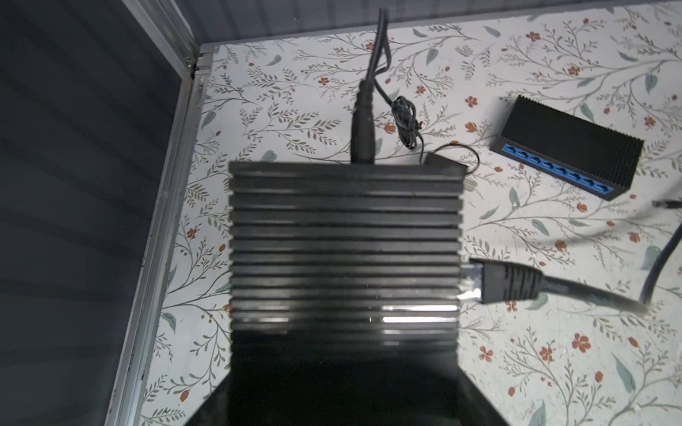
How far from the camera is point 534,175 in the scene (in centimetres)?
32.9

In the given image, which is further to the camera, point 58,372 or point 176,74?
point 176,74

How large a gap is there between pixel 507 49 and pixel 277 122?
13.74 inches

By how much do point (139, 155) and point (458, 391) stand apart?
0.48 meters

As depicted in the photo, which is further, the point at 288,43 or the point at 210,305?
the point at 288,43

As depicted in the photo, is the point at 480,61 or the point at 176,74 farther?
the point at 176,74

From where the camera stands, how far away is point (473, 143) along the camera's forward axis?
353mm

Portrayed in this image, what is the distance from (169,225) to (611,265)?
20.94 inches

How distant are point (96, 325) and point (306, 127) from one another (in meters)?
0.35

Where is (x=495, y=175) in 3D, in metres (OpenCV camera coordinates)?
(0.192, -0.043, 0.334)

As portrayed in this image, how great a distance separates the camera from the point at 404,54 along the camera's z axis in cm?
41.6

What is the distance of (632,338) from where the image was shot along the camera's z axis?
0.26 metres

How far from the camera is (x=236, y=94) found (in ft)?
1.39

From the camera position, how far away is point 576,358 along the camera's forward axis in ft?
0.85

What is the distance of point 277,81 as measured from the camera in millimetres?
424

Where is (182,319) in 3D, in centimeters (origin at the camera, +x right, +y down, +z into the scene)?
(-18.4, 11.6, 31.3)

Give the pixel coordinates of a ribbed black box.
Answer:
(344, 249)

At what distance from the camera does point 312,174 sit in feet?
0.25
